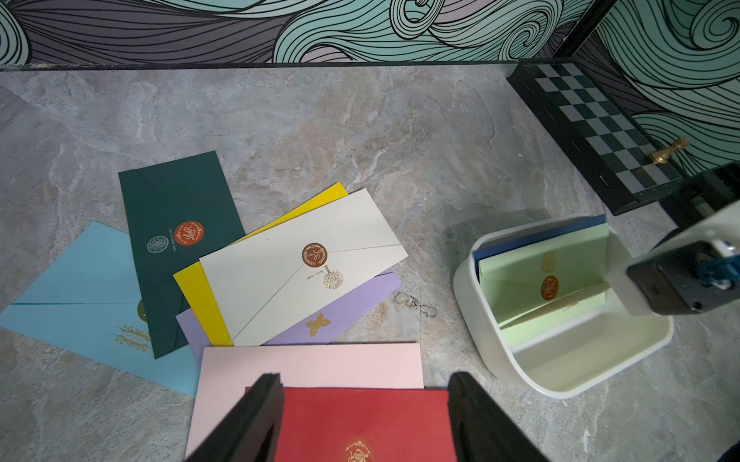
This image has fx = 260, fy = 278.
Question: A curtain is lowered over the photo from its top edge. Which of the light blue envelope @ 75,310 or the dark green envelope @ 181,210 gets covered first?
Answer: the dark green envelope

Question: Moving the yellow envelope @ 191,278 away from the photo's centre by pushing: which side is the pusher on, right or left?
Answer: right

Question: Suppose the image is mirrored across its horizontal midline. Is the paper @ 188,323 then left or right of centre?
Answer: left

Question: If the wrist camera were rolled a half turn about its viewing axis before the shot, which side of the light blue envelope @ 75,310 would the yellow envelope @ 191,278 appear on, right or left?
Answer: left

